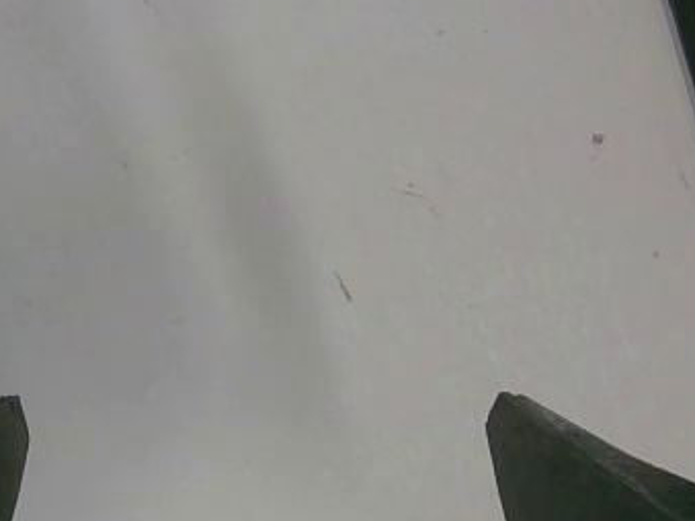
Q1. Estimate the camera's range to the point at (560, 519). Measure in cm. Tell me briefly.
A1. The depth of the point at (560, 519) is 11.6 cm.

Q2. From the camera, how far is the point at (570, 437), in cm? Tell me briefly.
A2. The range from the camera to the point at (570, 437) is 11.8 cm.

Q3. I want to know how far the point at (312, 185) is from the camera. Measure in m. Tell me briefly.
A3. The point at (312, 185) sits 0.265 m from the camera.

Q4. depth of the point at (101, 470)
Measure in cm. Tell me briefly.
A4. Relative to the camera, the point at (101, 470) sits at a depth of 24.8 cm.

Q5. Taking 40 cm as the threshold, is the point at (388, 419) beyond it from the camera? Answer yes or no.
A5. No

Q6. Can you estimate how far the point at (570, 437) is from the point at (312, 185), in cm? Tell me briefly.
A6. Measured point to point, the point at (312, 185) and the point at (570, 437) are 16.1 cm apart.

